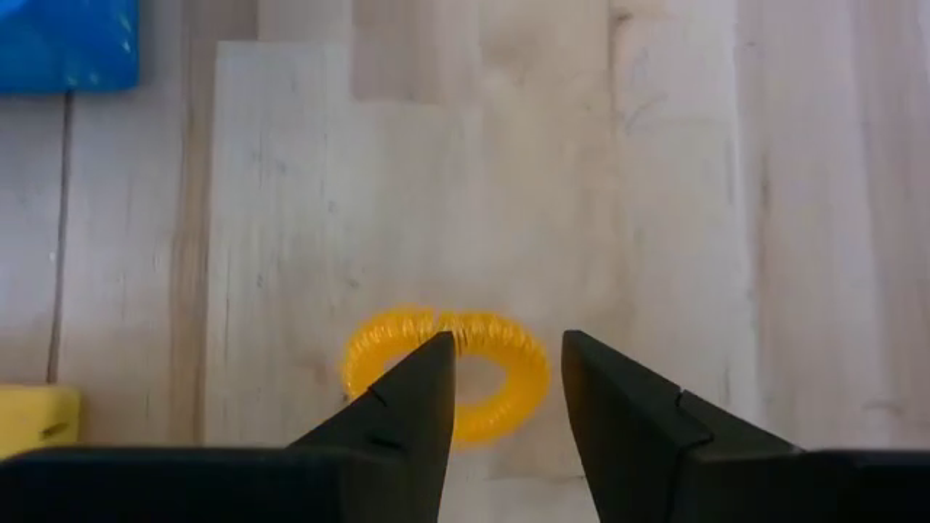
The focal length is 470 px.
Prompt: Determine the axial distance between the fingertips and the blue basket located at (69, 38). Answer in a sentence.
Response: Moving straight along its axis, the tool tip reaches the level of the blue basket located at (69, 38) after 2.7 cm.

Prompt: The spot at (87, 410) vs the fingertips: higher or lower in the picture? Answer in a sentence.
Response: The spot at (87, 410) is lower in the picture.

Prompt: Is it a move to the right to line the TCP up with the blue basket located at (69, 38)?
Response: Nope

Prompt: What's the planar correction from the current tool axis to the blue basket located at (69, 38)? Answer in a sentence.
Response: The in-plane displacement from the gripper axis to the blue basket located at (69, 38) amounts to 10.7 cm to the left and 6.9 cm up.

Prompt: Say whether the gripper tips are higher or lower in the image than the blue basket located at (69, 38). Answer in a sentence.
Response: The gripper tips are lower in the image.

